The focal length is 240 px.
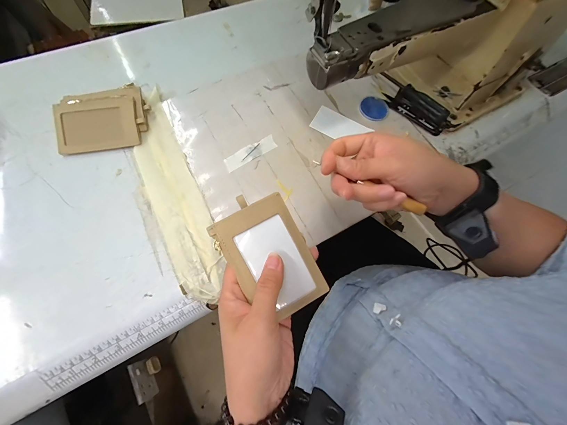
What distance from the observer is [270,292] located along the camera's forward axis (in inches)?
7.95

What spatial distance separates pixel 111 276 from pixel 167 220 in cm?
9.2

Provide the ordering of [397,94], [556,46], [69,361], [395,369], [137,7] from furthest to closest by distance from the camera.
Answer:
[137,7], [556,46], [397,94], [69,361], [395,369]

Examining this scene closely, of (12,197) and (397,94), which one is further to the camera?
(397,94)

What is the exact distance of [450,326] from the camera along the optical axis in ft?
0.699

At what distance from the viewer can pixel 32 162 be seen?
0.343 metres

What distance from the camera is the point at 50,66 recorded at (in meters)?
0.402

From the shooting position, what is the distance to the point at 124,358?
0.289 meters

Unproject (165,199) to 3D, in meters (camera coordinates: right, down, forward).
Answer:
(-0.164, -0.019, 0.337)

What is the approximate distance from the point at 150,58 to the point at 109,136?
180 millimetres

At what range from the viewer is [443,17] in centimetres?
30.5

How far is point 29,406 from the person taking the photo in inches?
10.43

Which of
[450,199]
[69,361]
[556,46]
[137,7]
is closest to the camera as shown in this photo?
[450,199]

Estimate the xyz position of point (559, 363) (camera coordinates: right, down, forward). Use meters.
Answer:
(0.188, 0.103, 0.165)

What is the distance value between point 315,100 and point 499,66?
274 mm

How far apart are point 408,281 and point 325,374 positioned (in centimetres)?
15.8

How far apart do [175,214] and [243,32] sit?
387mm

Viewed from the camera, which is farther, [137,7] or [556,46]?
[137,7]

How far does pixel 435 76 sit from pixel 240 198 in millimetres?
405

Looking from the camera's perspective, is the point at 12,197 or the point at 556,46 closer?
the point at 12,197

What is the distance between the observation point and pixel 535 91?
469 mm

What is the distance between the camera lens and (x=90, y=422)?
1.579 feet

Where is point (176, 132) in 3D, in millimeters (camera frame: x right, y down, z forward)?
(-164, -122, 372)
